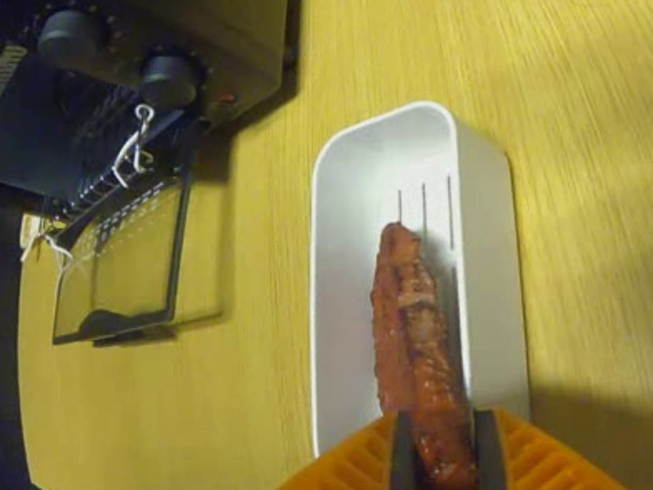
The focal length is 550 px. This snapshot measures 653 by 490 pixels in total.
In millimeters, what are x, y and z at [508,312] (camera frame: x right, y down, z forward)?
(64, 28, 185)

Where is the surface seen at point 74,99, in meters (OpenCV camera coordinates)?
(-0.272, -0.164, 0.512)

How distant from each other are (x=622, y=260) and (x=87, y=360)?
52.9 centimetres

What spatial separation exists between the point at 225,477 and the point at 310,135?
0.248 meters

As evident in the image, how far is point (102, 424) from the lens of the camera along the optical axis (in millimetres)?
483

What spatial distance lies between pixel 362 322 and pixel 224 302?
15.0 cm

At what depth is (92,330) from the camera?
39.7 centimetres

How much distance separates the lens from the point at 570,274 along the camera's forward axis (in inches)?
7.21

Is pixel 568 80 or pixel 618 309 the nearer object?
pixel 618 309

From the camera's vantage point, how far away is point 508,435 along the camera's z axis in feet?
0.401

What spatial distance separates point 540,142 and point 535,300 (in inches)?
2.91

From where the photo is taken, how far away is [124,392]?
1.469 ft

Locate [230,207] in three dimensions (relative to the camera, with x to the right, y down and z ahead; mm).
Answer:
(-66, -28, 368)

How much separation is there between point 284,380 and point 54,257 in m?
0.529

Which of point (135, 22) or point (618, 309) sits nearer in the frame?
point (618, 309)

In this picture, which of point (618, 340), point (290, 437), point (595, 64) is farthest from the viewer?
point (290, 437)

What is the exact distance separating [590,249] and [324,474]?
13.0cm

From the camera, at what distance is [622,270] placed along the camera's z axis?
0.553 ft

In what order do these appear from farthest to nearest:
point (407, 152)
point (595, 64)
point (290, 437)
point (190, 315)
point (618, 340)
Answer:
point (190, 315) > point (290, 437) > point (407, 152) > point (595, 64) > point (618, 340)

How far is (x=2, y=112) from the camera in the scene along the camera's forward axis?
0.469 m

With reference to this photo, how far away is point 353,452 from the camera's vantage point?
12.1cm

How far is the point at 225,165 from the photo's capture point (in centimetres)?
38.8
